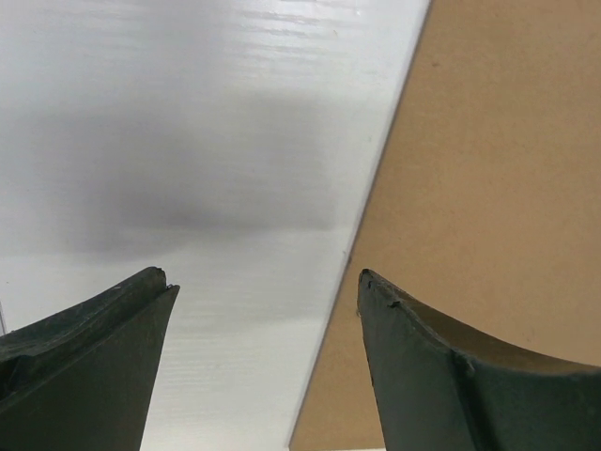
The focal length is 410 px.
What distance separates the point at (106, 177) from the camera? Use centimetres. I'd estimate 14.3 cm.
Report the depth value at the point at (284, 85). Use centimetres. About 14.2 cm.
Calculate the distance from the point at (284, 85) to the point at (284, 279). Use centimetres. Close to 8.2 cm.
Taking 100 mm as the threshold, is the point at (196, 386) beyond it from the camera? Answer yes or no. Yes.
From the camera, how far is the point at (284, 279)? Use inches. Roughly 7.1 in.
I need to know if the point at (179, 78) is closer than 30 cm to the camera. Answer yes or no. Yes.
